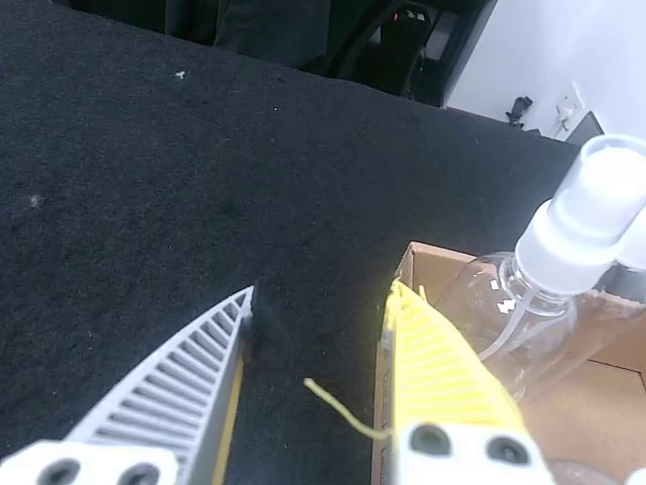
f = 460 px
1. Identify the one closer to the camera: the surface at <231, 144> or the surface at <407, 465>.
The surface at <407, 465>.
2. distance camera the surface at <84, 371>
19.7 cm.
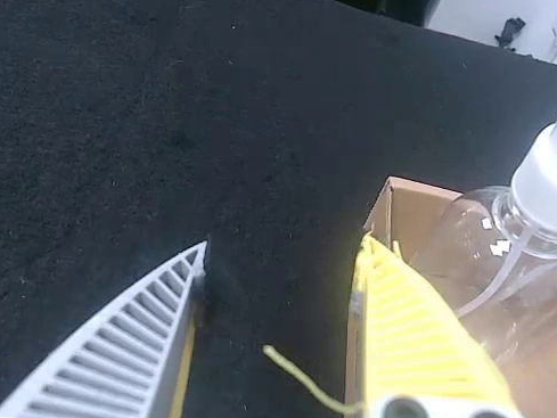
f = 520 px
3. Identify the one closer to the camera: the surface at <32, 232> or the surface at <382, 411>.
The surface at <382, 411>.
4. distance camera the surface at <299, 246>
24.7 cm.
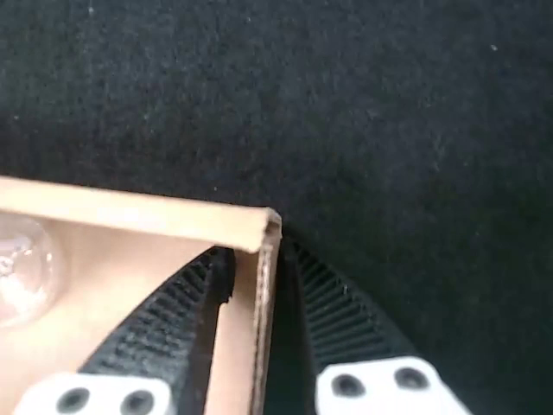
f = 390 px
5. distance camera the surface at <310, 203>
12.9 cm.
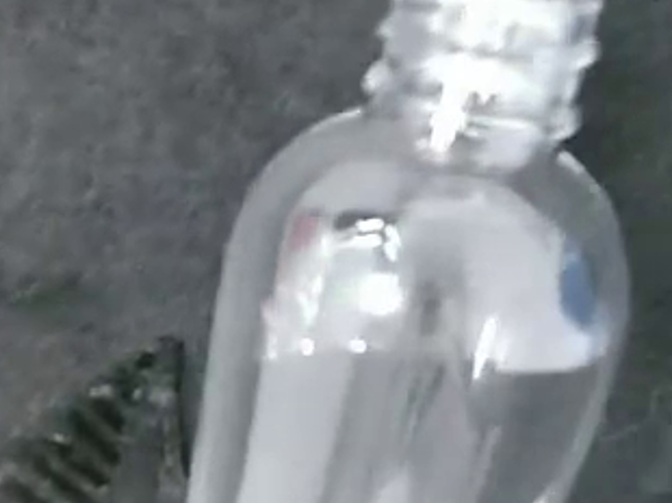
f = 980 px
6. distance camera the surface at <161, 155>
11.7 cm.
